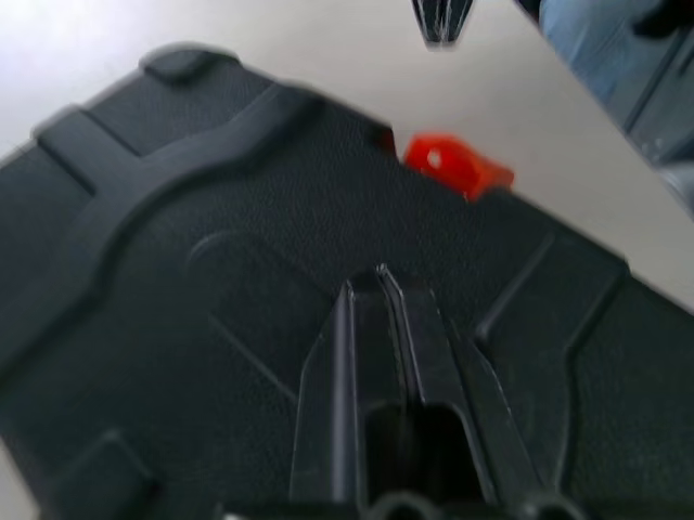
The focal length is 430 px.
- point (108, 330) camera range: 106 millimeters.
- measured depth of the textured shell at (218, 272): 111 millimeters.
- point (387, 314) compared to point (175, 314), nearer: Point (387, 314).
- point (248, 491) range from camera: 83 millimeters.
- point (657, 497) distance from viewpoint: 80 millimeters.
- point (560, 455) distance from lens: 84 millimeters.
